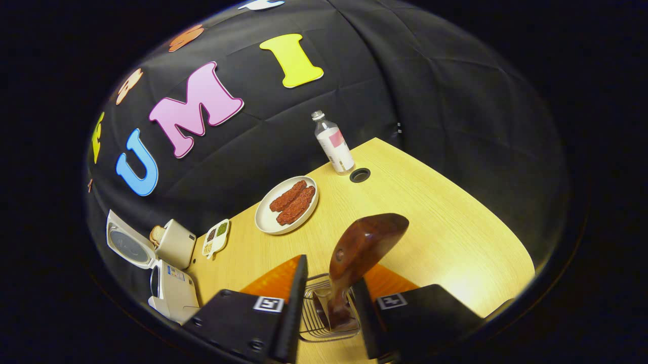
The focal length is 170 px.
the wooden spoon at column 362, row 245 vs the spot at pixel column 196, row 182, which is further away The spot at pixel column 196, row 182
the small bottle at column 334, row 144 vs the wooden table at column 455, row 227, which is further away The small bottle
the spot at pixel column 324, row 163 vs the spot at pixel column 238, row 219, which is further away The spot at pixel column 324, row 163
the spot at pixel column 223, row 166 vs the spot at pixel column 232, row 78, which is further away The spot at pixel column 223, row 166
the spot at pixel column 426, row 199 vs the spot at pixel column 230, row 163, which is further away The spot at pixel column 230, row 163
